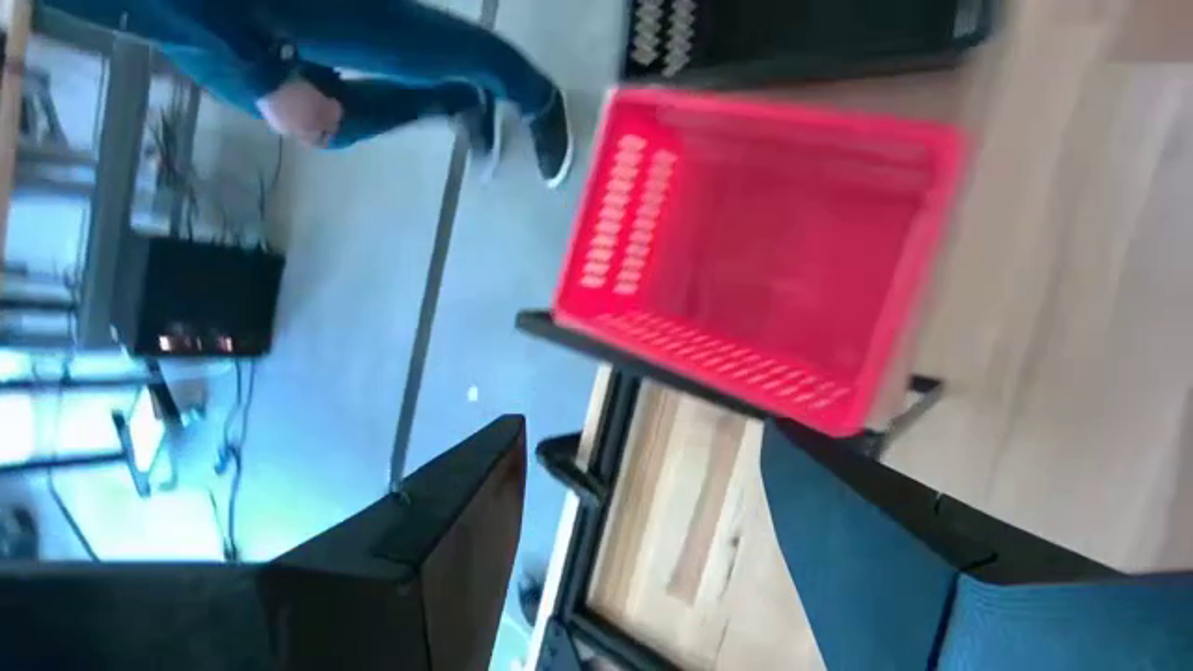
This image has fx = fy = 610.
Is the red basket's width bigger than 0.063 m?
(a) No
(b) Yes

b

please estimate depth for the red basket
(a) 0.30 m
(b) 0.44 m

a

